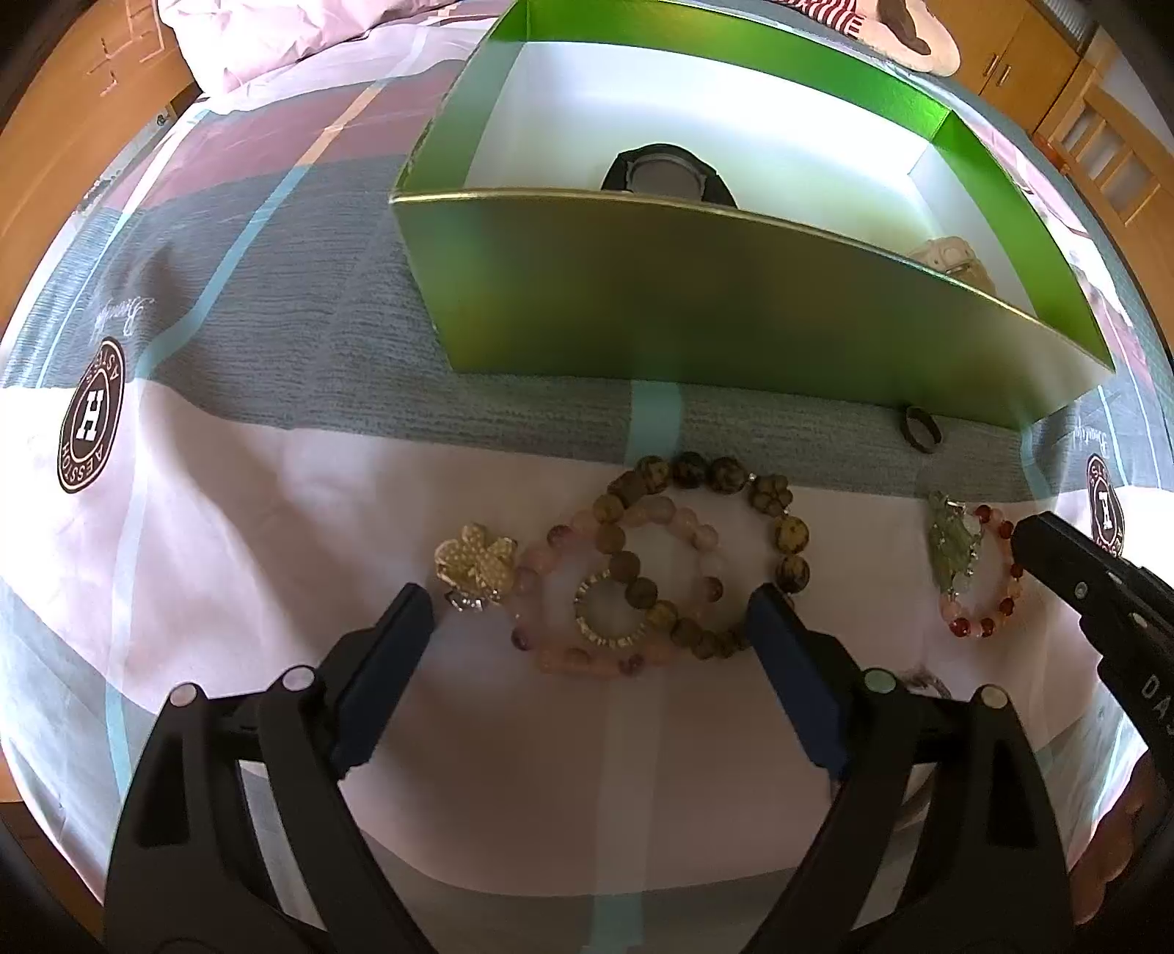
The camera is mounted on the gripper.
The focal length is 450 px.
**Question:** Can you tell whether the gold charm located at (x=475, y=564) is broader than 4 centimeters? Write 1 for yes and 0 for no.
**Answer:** 0

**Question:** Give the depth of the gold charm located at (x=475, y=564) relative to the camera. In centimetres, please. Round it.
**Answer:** roughly 11 centimeters

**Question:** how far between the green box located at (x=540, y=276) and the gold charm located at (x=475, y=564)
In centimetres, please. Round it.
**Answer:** roughly 7 centimeters

